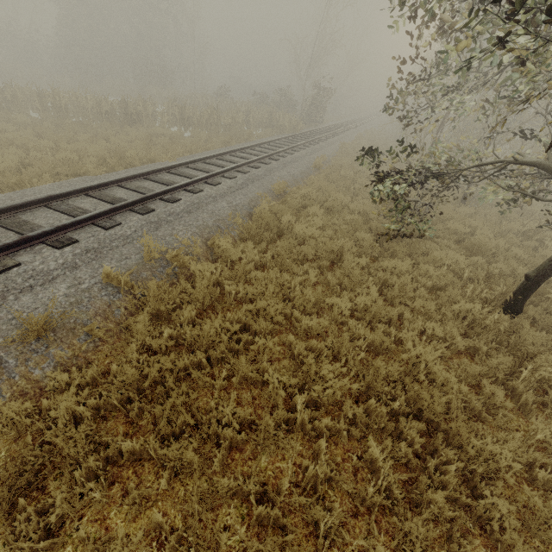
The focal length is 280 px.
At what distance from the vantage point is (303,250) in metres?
7.04

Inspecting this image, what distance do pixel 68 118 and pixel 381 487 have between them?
73.3 feet

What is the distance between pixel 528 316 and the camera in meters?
6.29

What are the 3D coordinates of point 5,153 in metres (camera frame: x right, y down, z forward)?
(-9.22, -4.16, 9.41)

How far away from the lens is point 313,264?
22.5ft

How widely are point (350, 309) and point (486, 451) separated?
9.79 ft

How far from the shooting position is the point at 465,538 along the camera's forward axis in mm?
2943

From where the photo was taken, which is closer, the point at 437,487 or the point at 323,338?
the point at 437,487

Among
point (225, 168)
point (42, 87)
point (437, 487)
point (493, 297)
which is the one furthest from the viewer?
point (42, 87)

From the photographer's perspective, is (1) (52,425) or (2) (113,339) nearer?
(1) (52,425)

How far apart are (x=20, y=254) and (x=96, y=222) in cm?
157

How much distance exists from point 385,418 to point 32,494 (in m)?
4.11

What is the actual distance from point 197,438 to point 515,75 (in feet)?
20.2

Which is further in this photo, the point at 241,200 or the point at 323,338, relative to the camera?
the point at 241,200

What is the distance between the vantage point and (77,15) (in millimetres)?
31562

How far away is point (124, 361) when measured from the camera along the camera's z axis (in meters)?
3.96

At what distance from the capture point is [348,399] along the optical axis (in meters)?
3.81

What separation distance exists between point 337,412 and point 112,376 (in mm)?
3204

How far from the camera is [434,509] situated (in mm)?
2980

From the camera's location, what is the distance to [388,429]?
368cm

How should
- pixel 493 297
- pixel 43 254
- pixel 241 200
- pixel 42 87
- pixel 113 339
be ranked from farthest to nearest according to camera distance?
1. pixel 42 87
2. pixel 241 200
3. pixel 493 297
4. pixel 43 254
5. pixel 113 339

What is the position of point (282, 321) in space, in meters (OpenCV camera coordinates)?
(0.12, 0.86, 5.24)
